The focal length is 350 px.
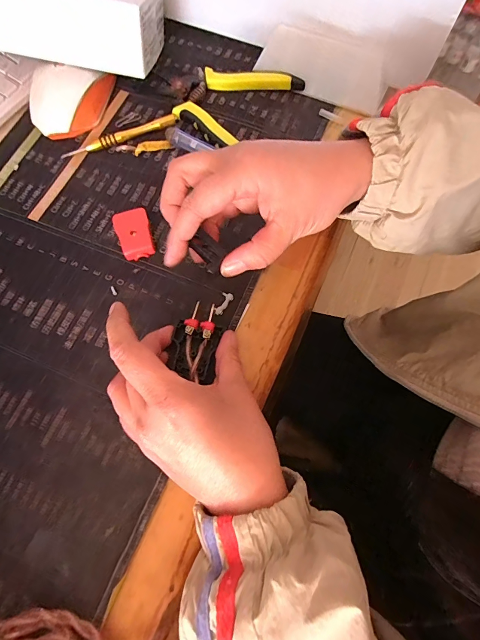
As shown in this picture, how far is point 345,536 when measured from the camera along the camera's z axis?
0.194m

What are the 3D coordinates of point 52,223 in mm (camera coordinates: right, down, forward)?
(-171, -88, 314)

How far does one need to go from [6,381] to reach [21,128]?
0.830 ft

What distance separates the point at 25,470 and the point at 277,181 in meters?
0.266

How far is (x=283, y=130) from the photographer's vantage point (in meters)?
0.353

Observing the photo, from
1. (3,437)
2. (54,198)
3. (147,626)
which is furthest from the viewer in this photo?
(54,198)

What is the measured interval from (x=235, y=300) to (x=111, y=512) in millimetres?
178

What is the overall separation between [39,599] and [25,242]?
26.9cm

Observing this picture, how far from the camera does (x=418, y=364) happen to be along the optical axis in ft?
1.140

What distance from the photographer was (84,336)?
279 mm

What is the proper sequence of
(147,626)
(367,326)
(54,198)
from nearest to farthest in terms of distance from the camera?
(147,626) → (54,198) → (367,326)

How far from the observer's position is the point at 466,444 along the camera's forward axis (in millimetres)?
282

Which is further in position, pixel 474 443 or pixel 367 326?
pixel 367 326

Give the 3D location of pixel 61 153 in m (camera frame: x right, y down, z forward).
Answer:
(-0.176, -0.163, 0.340)

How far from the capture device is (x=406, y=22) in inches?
11.77

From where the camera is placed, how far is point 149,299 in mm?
288

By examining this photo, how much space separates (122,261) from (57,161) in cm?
13.6

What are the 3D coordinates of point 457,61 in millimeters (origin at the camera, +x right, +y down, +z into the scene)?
(753, -893, 1195)

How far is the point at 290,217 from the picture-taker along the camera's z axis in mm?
228

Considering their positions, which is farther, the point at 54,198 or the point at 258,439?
the point at 54,198

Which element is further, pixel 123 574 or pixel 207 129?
pixel 207 129

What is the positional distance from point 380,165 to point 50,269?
0.895 feet

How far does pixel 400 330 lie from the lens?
0.438m
